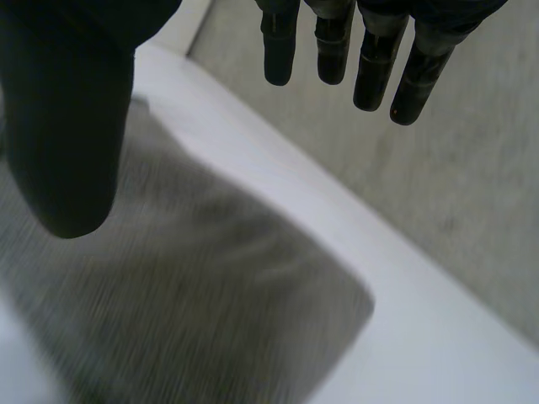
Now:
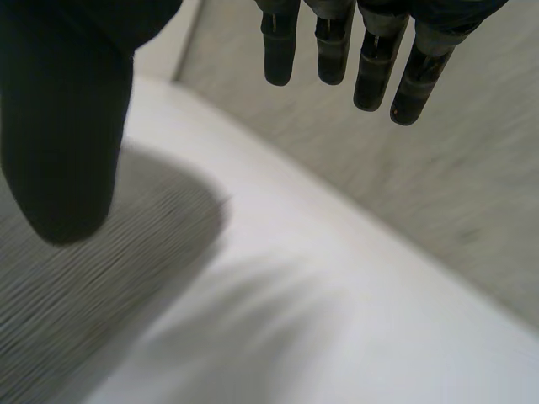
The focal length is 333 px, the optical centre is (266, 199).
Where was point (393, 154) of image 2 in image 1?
[389, 145]
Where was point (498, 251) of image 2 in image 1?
[476, 241]
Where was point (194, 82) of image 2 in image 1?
[203, 61]
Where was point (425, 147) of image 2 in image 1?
[419, 141]
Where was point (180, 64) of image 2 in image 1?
[193, 41]
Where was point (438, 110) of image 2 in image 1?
[434, 108]
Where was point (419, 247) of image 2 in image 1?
[405, 234]
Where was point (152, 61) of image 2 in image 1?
[166, 35]
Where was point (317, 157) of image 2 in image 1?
[317, 143]
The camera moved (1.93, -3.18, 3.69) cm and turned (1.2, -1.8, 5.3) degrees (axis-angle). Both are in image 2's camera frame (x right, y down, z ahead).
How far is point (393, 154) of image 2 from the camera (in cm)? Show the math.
In image 1: (389, 145)
Lens distortion: small
Without the rotation = (389, 145) rotated by (-1.2, 1.8, -5.3) degrees = (395, 140)
Parallax in y = 140 − 154 = -14 px
Pixels from centre = 140 − 199 = -59 px
Depth = (focal length × move down − pixels from centre × move ahead) / parallax = (333 × (-3.18) − (-59) × 3.69) / (-14) = (-1058.94 − (-217.71)) / (-14) = -841.23 / (-14) = 60.1 cm
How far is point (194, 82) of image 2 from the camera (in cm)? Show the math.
In image 1: (203, 61)
Lens distortion: small
Without the rotation = (203, 61) rotated by (-1.2, 1.8, -5.3) degrees = (202, 76)
Parallax in x = 202 − 194 = 8 px, too small to triangulate
Estimated depth ≈ 87.0 cm
